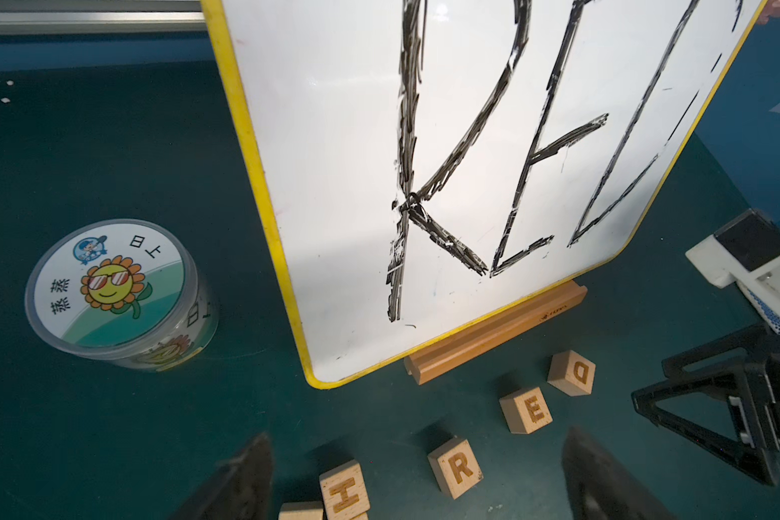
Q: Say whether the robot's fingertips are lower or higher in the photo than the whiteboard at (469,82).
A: Lower.
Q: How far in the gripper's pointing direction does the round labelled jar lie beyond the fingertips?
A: Around 10.3 cm.
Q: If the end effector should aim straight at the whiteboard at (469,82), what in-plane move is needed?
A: Right by 2.5 cm / up by 8.0 cm.
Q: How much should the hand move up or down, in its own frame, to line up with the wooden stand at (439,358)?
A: Down by 10.8 cm.
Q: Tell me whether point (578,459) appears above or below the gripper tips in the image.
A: Below.
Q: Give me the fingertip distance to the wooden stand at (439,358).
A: Around 17.7 cm.
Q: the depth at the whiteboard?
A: Around 15.6 cm.
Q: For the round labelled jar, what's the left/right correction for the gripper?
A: Left by 17.5 cm.
